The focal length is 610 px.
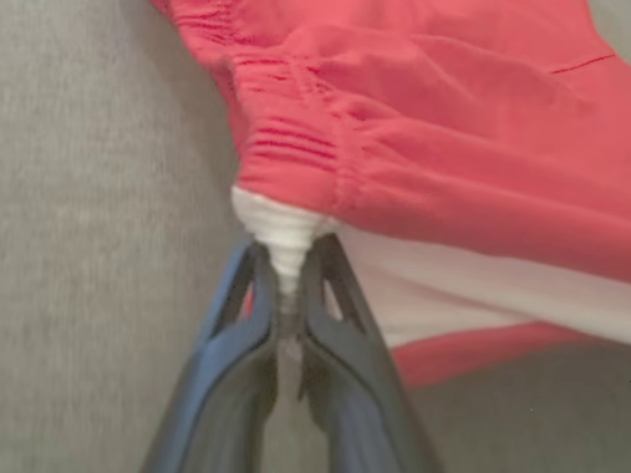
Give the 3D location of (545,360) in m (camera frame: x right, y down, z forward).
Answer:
(0.070, 0.038, 0.192)

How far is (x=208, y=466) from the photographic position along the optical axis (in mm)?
64

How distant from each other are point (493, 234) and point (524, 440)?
3.25 inches

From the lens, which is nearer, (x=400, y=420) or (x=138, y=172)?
(x=400, y=420)

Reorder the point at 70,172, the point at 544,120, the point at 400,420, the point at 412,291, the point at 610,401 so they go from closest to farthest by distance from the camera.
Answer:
the point at 400,420
the point at 412,291
the point at 70,172
the point at 610,401
the point at 544,120

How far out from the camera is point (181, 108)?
0.19m

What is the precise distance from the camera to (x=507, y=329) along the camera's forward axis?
133 millimetres

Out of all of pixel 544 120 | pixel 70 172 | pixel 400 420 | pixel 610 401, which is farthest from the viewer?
pixel 544 120

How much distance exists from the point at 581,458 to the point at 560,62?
0.559ft

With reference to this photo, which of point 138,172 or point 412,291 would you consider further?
point 138,172

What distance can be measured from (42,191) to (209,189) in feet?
0.15

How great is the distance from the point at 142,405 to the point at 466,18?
19.6cm

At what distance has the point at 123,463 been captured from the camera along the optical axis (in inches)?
5.42

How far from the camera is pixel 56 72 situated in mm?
185

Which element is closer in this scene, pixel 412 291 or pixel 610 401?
pixel 412 291

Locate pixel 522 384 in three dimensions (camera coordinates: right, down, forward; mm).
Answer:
(61, 43, 185)

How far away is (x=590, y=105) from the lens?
0.822 feet

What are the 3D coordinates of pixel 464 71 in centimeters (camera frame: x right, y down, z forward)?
(5.2, -5.8, 21.2)

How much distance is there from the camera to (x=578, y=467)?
0.18 metres

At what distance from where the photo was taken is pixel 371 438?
7.0 centimetres

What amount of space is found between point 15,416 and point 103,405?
0.75 inches

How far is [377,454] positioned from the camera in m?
0.07
